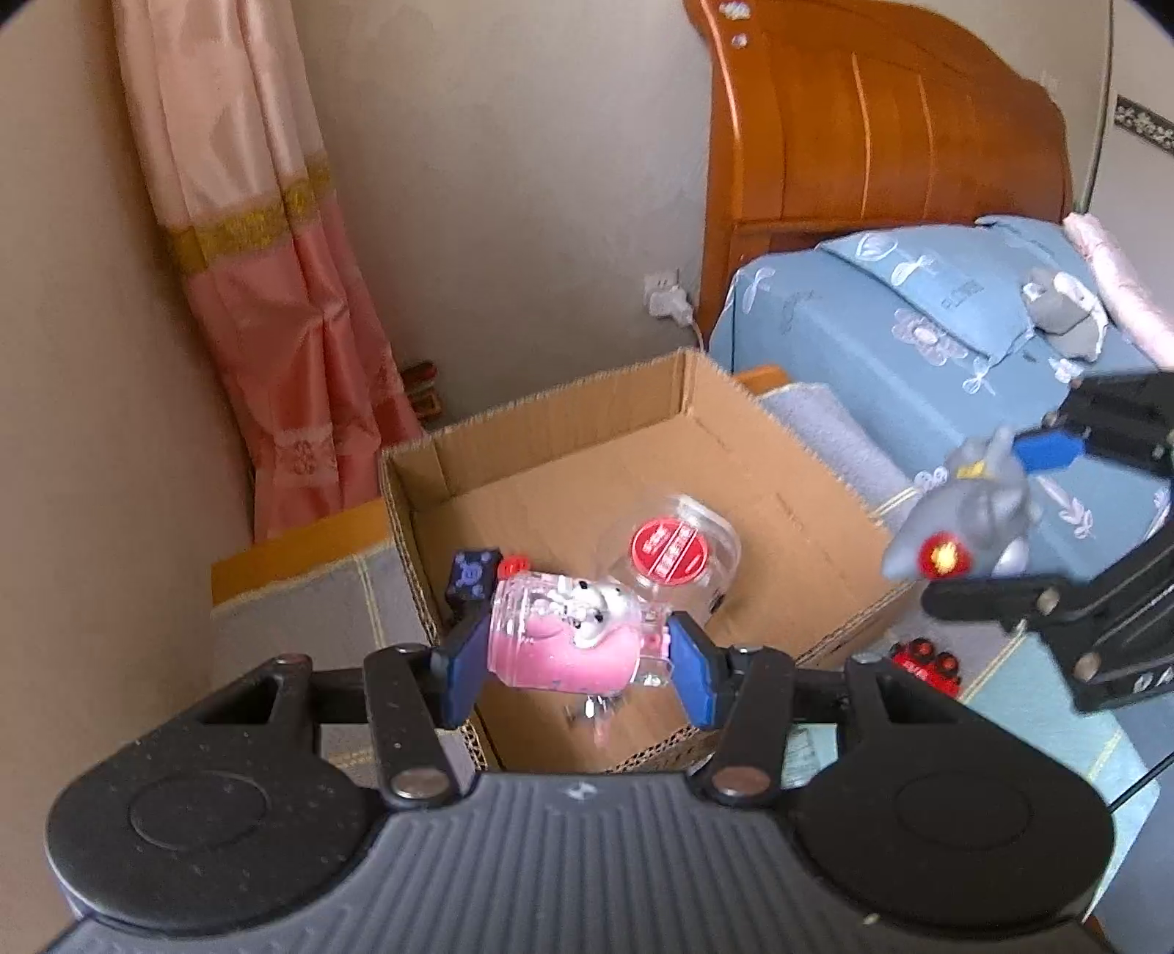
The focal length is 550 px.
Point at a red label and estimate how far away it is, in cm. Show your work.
Location: (670, 551)
Endpoints: (630, 551), (708, 551)
Apparent size = 708 - 630 = 78 px
True size ≈ 4.4 cm
Distance = focal length × true size / apparent size = 550 × 4.4 / 78 = 31.0 cm
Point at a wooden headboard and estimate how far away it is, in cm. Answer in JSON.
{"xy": [858, 114], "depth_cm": 83.3}
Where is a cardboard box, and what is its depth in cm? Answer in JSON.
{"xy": [536, 475], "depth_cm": 41.3}
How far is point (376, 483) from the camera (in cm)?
71.8
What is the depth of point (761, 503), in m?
0.378
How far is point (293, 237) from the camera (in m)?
0.524
